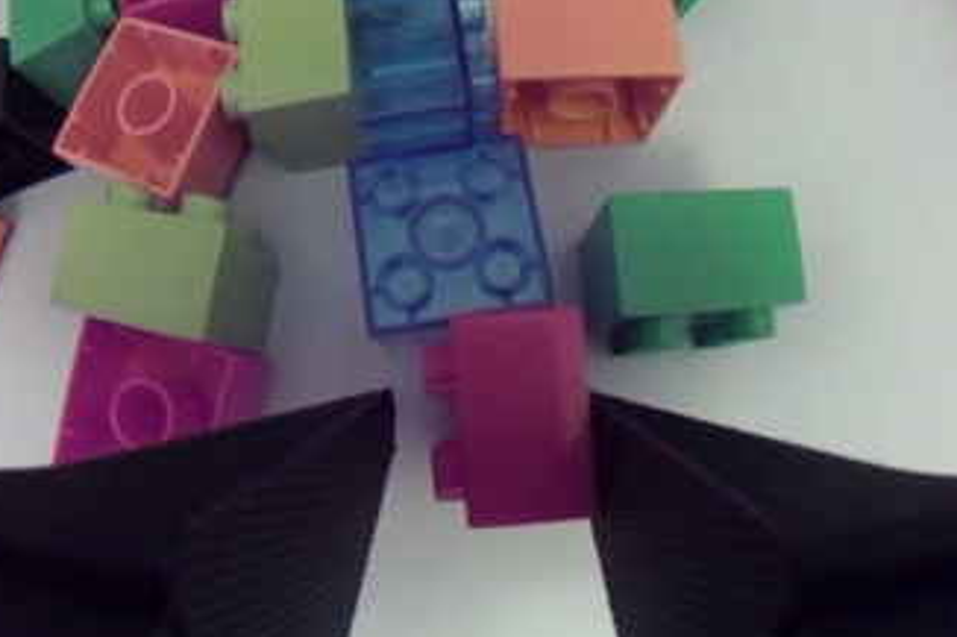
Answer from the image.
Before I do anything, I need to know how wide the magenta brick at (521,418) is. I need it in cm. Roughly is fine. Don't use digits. Two centimetres.
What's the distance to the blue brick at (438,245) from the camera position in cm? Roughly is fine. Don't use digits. Eleven centimetres.
